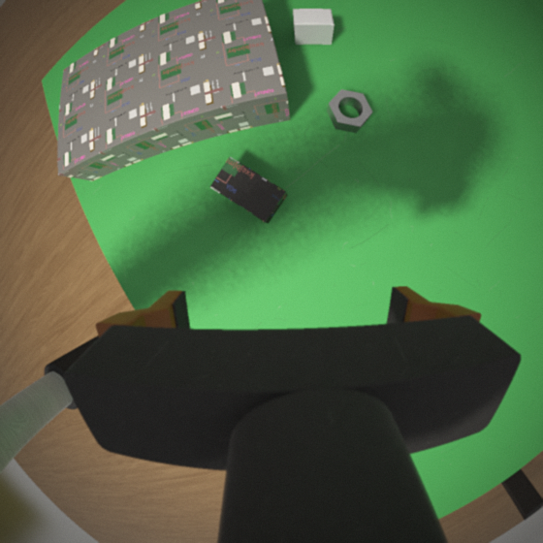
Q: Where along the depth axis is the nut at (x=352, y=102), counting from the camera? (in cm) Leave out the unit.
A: 23
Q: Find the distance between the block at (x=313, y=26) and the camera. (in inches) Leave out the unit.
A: 8
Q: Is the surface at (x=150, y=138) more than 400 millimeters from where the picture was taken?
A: no
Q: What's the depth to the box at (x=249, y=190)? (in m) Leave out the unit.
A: 0.24
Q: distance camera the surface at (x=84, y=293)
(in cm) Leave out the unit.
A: 115
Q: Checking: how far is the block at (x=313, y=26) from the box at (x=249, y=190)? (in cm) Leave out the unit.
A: 20
